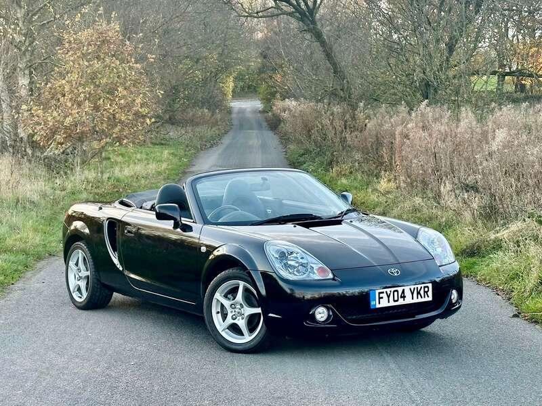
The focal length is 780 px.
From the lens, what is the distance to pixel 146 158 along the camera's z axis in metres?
29.3

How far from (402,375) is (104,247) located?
3.42 m

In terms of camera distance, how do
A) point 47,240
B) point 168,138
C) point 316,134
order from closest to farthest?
1. point 47,240
2. point 316,134
3. point 168,138

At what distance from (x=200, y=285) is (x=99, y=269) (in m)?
1.76

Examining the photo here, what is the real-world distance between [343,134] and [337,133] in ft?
1.12

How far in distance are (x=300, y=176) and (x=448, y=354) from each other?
7.99 ft

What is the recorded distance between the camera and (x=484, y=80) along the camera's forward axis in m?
19.4

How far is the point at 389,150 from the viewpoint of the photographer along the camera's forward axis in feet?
55.2

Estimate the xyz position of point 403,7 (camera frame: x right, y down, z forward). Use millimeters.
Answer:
(3389, -5001, 19891)

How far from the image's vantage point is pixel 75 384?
5020 millimetres

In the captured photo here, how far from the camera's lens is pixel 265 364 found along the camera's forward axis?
5.36m

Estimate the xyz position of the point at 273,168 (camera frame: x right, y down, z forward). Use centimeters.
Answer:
(2, -32, 732)

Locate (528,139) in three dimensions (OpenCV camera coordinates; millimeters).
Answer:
(3506, -873, 10602)

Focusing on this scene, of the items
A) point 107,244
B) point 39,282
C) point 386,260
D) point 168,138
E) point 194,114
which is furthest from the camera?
point 194,114

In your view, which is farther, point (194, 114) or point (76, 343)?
point (194, 114)

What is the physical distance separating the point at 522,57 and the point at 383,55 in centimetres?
406

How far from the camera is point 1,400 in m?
4.74

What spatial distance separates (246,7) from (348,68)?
13.6 ft

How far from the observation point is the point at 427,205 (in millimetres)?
12641

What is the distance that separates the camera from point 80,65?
2011 cm

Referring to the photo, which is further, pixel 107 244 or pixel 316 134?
pixel 316 134

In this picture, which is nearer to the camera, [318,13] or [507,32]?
[507,32]

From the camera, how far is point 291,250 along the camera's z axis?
5.54 meters
